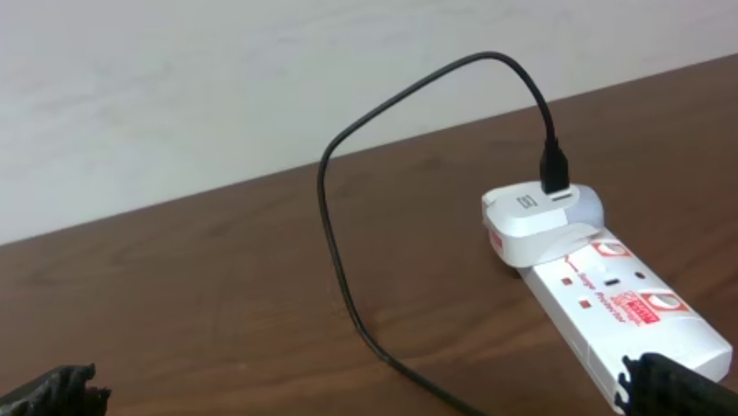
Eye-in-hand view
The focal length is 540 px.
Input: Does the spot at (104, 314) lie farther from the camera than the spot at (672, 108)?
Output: No
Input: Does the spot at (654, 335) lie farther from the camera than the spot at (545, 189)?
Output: No
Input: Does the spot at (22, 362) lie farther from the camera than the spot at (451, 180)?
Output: No
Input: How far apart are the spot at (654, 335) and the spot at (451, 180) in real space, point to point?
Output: About 26.3 centimeters
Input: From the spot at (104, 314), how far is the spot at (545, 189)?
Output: About 36.8 centimeters
